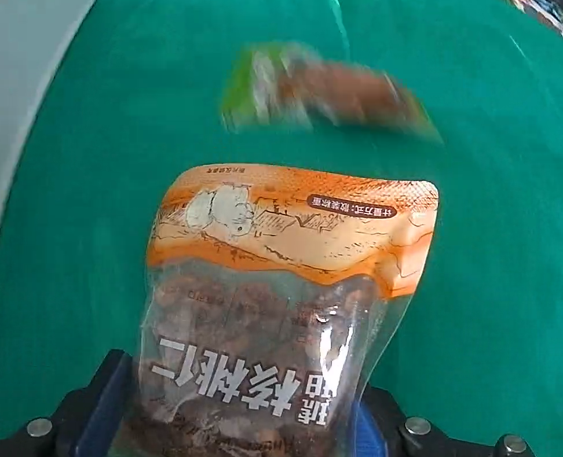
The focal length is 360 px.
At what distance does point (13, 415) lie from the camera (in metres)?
0.10

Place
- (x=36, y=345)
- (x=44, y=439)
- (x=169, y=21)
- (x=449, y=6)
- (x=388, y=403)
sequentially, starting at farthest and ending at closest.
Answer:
(x=449, y=6) → (x=169, y=21) → (x=36, y=345) → (x=388, y=403) → (x=44, y=439)

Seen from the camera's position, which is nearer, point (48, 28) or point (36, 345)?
point (36, 345)

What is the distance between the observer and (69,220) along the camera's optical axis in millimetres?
136

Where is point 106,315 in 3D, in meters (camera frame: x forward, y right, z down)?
(0.122, -0.066, 0.033)

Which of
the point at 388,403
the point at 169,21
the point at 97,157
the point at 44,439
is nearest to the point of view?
the point at 44,439

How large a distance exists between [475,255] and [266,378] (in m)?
0.13

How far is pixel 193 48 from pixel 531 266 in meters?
0.24

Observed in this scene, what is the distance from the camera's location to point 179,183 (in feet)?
0.40

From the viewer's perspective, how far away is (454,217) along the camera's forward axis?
0.557 ft

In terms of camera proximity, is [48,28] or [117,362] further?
[48,28]

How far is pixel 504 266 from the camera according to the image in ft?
0.54

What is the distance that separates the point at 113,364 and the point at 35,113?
156 mm

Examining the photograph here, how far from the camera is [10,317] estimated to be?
4.42 inches

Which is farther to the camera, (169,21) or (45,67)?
(169,21)

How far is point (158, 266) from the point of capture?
109mm

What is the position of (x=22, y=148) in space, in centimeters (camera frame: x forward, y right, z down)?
(14.8, -13.3, -4.6)

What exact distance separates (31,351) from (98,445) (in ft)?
0.23

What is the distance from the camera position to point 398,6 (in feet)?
0.90

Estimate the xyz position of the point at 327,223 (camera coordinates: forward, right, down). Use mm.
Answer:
(107, 14, -2)

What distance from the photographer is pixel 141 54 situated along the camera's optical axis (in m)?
0.19

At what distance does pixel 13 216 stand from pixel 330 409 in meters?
0.16
